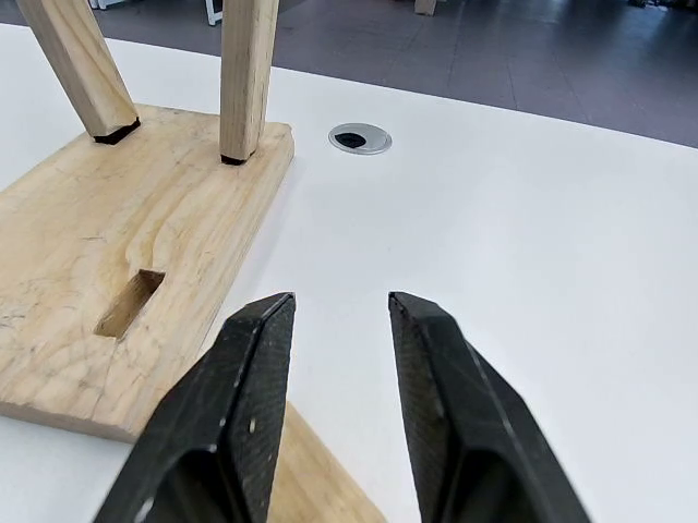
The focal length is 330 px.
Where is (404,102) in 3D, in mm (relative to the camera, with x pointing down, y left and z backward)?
(-197, -65, -363)

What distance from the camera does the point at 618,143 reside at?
33.3cm

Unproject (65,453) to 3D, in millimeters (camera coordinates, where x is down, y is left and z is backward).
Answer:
(65, 106, -125)

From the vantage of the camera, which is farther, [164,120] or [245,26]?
[164,120]

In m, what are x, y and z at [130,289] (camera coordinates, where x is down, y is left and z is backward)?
(0.003, 0.096, -0.149)

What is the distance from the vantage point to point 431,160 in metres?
0.290

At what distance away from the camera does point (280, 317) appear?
90 mm

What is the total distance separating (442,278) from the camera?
0.202 metres

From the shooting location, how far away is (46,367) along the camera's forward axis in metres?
0.120

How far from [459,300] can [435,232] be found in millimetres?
58

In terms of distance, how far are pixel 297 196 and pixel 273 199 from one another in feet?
0.058

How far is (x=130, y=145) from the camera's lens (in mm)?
225

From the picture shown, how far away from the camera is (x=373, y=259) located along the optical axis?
207mm

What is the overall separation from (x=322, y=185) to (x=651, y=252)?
23.9 cm

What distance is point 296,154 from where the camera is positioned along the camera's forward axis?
0.282 meters

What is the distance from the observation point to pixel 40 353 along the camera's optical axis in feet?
0.406

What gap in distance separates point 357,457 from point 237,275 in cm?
11.7

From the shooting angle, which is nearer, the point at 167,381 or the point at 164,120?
the point at 167,381

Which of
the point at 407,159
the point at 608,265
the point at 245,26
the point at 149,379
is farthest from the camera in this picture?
the point at 407,159

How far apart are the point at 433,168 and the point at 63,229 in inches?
10.08

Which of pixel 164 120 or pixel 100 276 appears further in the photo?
pixel 164 120

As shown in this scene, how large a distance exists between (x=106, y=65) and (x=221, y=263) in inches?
6.40

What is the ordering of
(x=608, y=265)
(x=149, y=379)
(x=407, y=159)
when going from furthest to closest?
1. (x=407, y=159)
2. (x=608, y=265)
3. (x=149, y=379)
